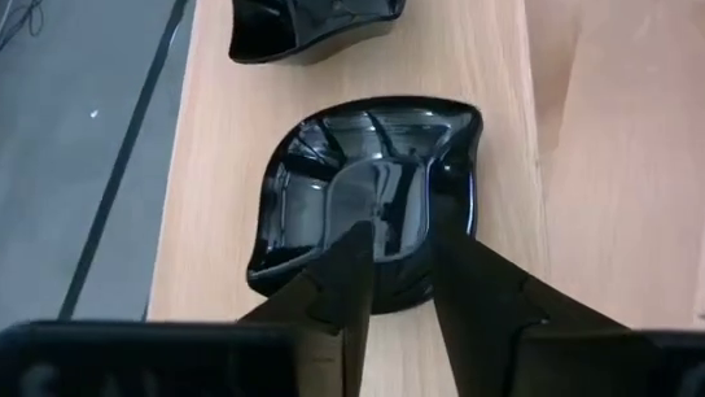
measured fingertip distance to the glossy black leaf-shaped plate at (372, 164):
0.06 metres
